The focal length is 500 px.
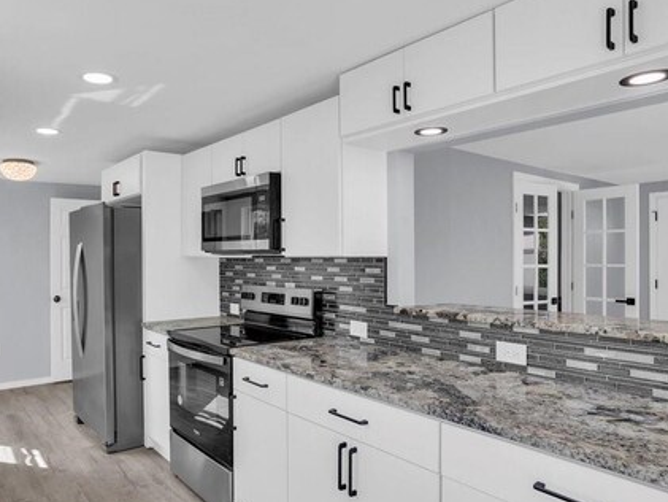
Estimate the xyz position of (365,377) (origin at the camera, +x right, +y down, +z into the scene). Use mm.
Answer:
(111, 477, 1925)

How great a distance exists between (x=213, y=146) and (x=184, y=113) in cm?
41

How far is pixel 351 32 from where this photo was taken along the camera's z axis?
1.90 metres

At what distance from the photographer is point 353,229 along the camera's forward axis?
2.42 m

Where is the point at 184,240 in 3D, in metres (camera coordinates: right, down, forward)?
(-1.07, -0.07, 3.47)

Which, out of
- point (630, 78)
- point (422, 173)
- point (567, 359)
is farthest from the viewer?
point (422, 173)

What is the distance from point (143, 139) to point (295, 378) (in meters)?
2.15

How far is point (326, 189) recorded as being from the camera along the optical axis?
2452 mm

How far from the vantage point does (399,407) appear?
5.51 feet

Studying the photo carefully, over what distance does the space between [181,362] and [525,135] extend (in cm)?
226

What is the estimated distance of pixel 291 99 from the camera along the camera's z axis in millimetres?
2655

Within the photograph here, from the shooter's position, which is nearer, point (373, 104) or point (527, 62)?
point (527, 62)

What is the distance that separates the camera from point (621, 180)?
140 inches

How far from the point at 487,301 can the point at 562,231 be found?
700 millimetres

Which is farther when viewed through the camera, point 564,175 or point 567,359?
point 564,175

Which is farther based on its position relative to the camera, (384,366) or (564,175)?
(564,175)

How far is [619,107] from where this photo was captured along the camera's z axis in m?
2.00

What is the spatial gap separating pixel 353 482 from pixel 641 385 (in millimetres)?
1004

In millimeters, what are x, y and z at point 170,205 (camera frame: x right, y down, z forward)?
(-1171, -322, 3456)

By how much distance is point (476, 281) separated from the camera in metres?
3.37

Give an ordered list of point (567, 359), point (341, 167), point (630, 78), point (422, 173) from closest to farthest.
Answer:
point (630, 78) < point (567, 359) < point (341, 167) < point (422, 173)

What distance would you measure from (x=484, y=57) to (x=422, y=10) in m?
0.26

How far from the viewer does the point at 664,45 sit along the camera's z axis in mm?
1436
